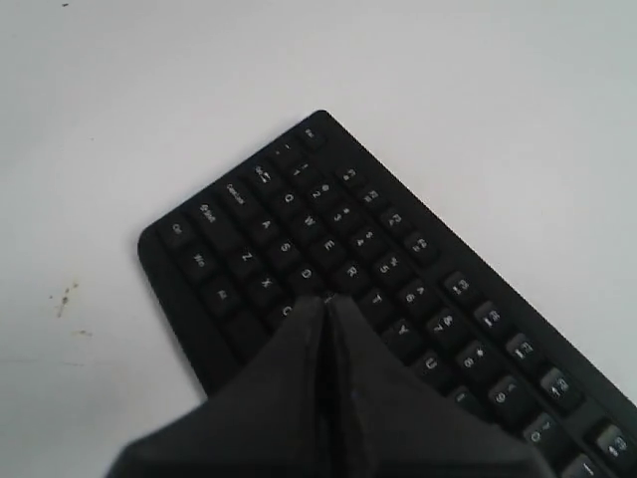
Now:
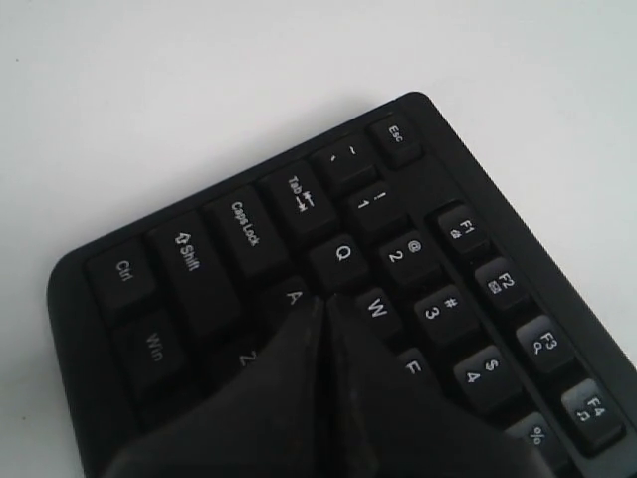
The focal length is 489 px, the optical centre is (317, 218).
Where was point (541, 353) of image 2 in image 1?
[394, 223]
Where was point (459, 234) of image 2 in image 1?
[348, 177]
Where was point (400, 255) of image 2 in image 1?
[318, 193]
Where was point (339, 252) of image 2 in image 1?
[286, 198]
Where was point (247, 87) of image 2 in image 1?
[227, 127]
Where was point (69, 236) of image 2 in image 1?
[141, 226]
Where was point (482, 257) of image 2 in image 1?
[361, 186]
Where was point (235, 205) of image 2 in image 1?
[228, 186]
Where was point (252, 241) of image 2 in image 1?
[240, 202]
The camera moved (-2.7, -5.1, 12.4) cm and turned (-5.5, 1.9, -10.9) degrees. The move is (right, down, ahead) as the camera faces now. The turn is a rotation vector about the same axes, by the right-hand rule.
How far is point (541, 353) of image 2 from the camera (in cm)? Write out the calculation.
Match in image 1: (394, 223)
Lens distortion: small
Corrected for the turn = (394, 223) rotated by (5.5, -1.9, 10.9) degrees = (380, 189)
Disparity in y = 189 - 353 = -164 px
Pixels from centre = 189 - 218 = -29 px
Depth = (focal length * move down - pixels from centre * move ahead) / disparity = (489 * (-5.1) - (-29) * 12.4) / (-164) = (-2493.9 - (-359.6)) / (-164) = -2134.3 / (-164) = 13.0 cm
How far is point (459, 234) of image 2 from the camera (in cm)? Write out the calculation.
Match in image 1: (348, 177)
Lens distortion: small
Corrected for the turn = (348, 177) rotated by (5.5, -1.9, 10.9) degrees = (344, 135)
Disparity in x = 344 - 459 = -115 px
Pixels from centre = 344 - 317 = 27 px
Depth = (focal length * move right - pixels from centre * move ahead) / disparity = (489 * (-2.7) - 27 * 12.4) / (-115) = (-1320.3 - 334.8) / (-115) = -1655.1 / (-115) = 14.4 cm
